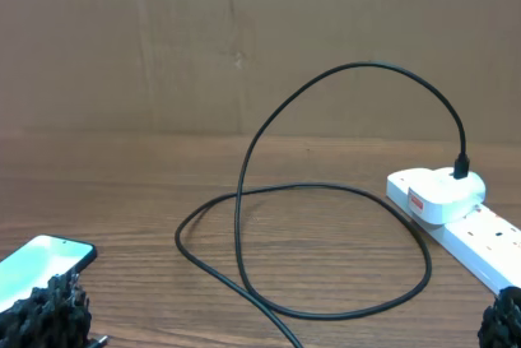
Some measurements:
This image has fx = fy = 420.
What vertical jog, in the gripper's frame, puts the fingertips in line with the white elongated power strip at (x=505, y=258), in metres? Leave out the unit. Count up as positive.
-0.143
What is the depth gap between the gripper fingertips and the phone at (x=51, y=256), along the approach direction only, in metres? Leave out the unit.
0.236
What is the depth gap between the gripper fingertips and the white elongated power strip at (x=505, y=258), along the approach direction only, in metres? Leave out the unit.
0.199
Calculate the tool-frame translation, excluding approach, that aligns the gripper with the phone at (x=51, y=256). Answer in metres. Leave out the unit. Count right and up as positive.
(-0.230, -0.174)
